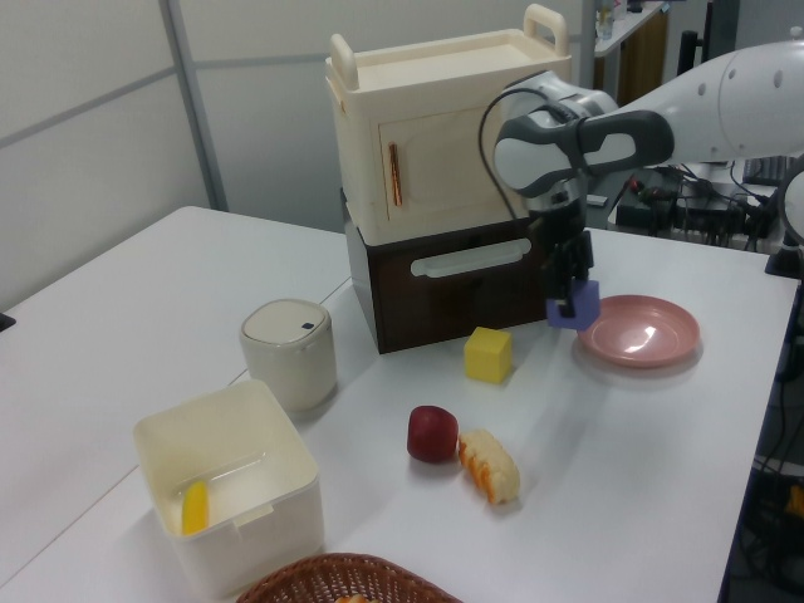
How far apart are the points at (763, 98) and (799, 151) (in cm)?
6.6
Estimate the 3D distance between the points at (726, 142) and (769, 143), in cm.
4.2
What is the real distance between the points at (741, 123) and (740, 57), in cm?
6.8
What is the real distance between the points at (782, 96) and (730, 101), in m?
0.051
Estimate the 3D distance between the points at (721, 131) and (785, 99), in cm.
7.2
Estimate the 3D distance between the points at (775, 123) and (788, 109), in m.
0.018
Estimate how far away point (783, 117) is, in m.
0.699
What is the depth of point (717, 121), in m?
0.752
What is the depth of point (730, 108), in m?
0.736
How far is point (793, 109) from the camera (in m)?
0.690
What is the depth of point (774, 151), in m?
0.739
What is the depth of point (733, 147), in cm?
76.1
